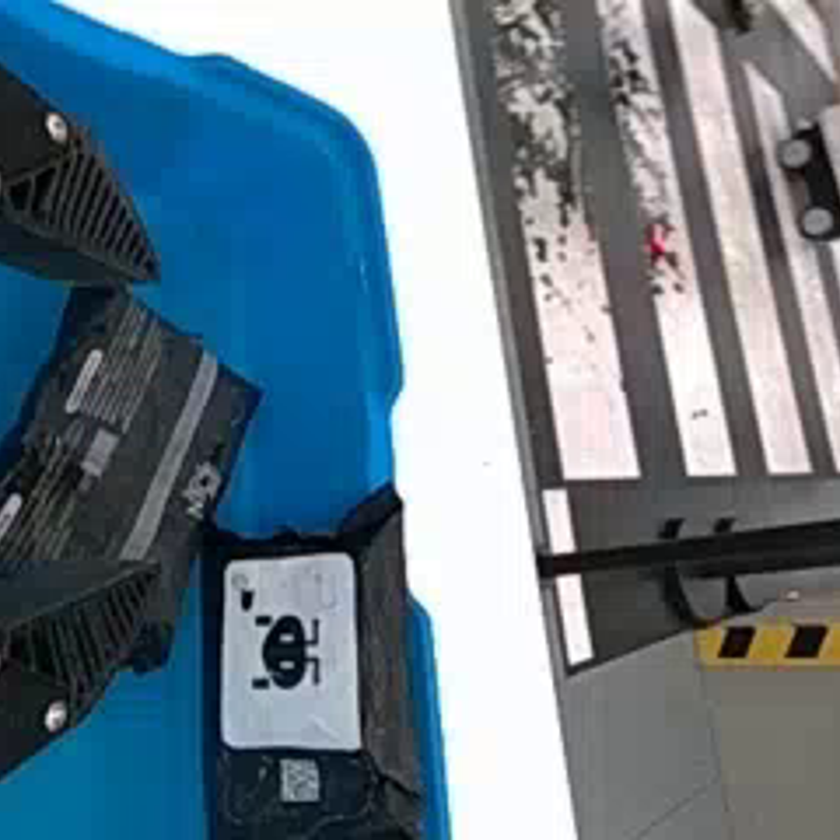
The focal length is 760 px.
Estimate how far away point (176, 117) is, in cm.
28.5
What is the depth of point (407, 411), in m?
0.41
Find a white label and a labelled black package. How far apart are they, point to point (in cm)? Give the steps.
White label: at (292, 593), depth ≈ 26.7 cm
Labelled black package: at (309, 729), depth ≈ 25.7 cm
Gap in the image plane ≈ 4.5 cm
Depth gap = 26.7 - 25.7 = 1.0 cm
Straight-line distance = √(gap in the image plane² + depth gap²) = √(4.5² + 1.0²) = 4.6 cm
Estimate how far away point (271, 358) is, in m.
0.33
